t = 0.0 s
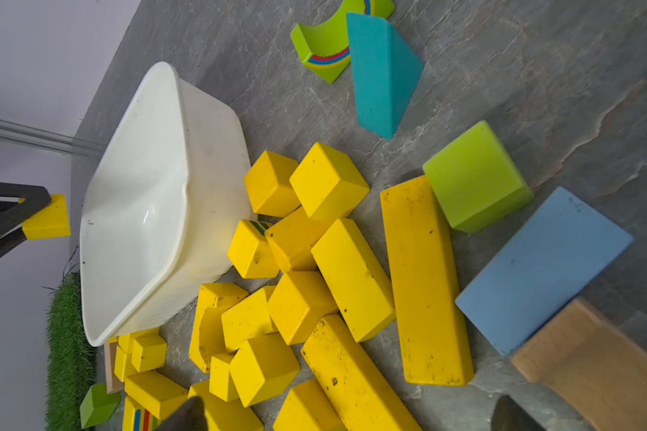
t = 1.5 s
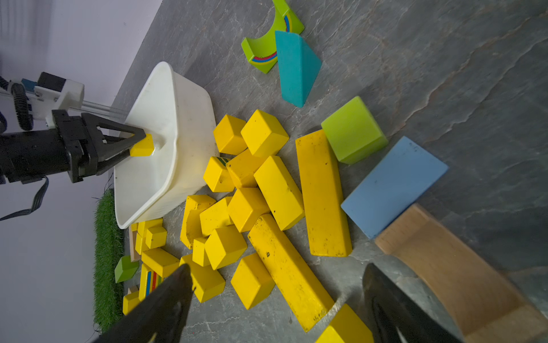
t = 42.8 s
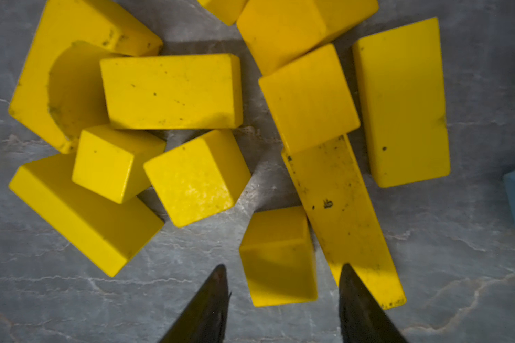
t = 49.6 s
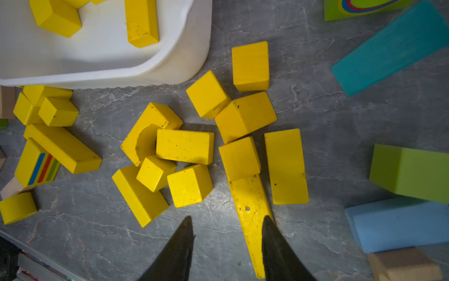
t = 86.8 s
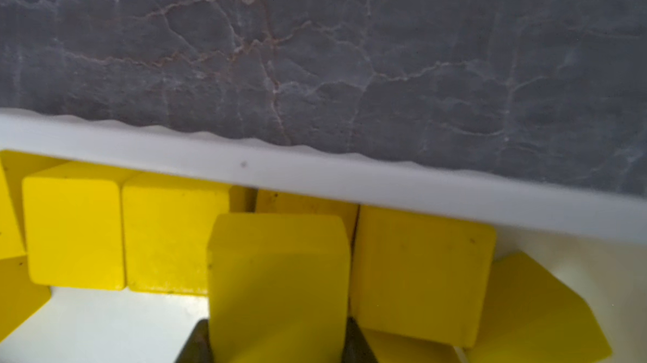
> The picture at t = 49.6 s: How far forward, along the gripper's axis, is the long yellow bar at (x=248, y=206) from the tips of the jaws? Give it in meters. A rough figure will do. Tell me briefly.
About 0.04 m.
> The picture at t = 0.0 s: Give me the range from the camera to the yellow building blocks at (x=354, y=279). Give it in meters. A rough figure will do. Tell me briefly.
About 0.18 m.
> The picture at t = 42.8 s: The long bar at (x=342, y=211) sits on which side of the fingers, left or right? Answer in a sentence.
I'd say right.
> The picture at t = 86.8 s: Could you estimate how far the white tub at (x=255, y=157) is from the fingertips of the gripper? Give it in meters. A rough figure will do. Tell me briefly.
Around 0.06 m to the white tub at (x=255, y=157).
